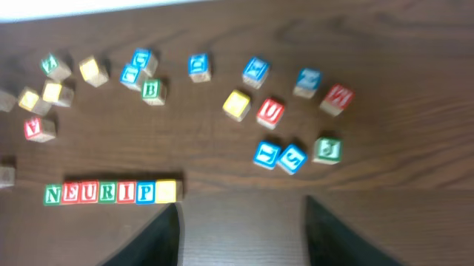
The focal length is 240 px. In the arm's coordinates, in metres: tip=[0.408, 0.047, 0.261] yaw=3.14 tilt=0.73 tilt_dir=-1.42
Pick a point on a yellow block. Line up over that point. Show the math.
Yellow block: pixel (238, 102)
Where the gripper would land: (259, 208)
Gap right in the image ≈ -0.026 m
Gap up in the image ≈ 0.153 m
Image right, in the arm's axes = (cos(yaw), sin(yaw)) = (cos(3.14), sin(3.14)) = (-1.000, 0.002)
Image up, in the arm's axes = (-sin(yaw), cos(yaw)) = (-0.002, -1.000)
Move = gap right · image right + gap up · image up = -0.026 · (-1.000, 0.002) + 0.153 · (-0.002, -1.000) = (0.026, -0.153) m
Goal = tip + move = (0.408, 0.047) + (0.026, -0.153) = (0.434, -0.106) m
Length of the move = √(0.026² + (-0.153)²) = 0.155 m
Lined up before the move (within 0.02 m)? 0.155 ≥ 0.02, so no
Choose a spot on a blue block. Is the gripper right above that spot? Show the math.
Blue block: pixel (267, 154)
Where the gripper would land: (259, 208)
Gap right in the image ≈ 0.015 m
Gap up in the image ≈ 0.074 m
Image right, in the arm's axes = (cos(yaw), sin(yaw)) = (cos(3.14), sin(3.14)) = (-1.000, 0.002)
Image up, in the arm's axes = (-sin(yaw), cos(yaw)) = (-0.002, -1.000)
Move = gap right · image right + gap up · image up = 0.015 · (-1.000, 0.002) + 0.074 · (-0.002, -1.000) = (-0.015, -0.074) m
Goal = tip + move = (0.408, 0.047) + (-0.015, -0.074) = (0.393, -0.027) m
Length of the move = √((-0.015)² + (-0.074)²) = 0.076 m
Lined up (within 0.02 m)? 0.076 ≥ 0.02, so no
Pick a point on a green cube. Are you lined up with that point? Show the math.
Green cube: pixel (328, 145)
Where the gripper would land: (259, 208)
Gap right in the image ≈ 0.098 m
Gap up in the image ≈ 0.084 m
Image right, in the arm's axes = (cos(yaw), sin(yaw)) = (cos(3.14), sin(3.14)) = (-1.000, 0.002)
Image up, in the arm's axes = (-sin(yaw), cos(yaw)) = (-0.002, -1.000)
Move = gap right · image right + gap up · image up = 0.098 · (-1.000, 0.002) + 0.084 · (-0.002, -1.000) = (-0.098, -0.084) m
Goal = tip + move = (0.408, 0.047) + (-0.098, -0.084) = (0.310, -0.037) m
Length of the move = √((-0.098)² + (-0.084)²) = 0.129 m
Lined up (within 0.02 m)? 0.129 ≥ 0.02, so no
